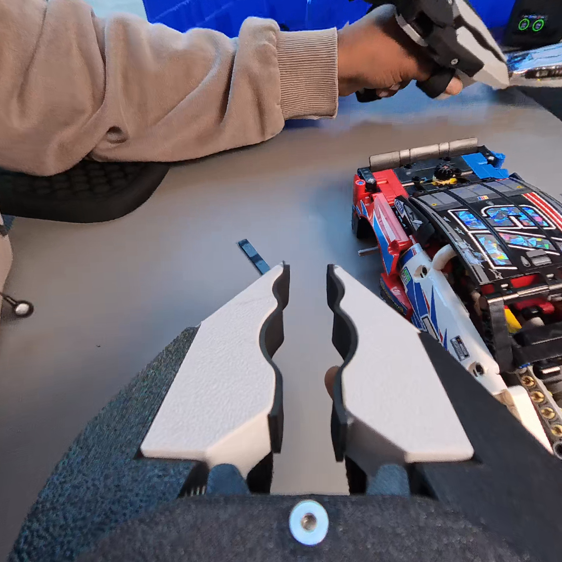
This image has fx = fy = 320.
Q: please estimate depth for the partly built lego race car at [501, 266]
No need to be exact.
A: 15 cm
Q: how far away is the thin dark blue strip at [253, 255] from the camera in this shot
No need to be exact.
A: 27 cm
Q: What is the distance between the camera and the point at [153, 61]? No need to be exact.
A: 32 cm
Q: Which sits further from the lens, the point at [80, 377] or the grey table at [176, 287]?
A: The grey table at [176, 287]
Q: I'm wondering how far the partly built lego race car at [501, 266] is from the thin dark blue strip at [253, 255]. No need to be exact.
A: 18 cm
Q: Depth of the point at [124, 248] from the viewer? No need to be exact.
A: 30 cm
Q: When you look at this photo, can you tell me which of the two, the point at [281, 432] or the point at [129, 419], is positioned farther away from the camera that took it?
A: The point at [281, 432]
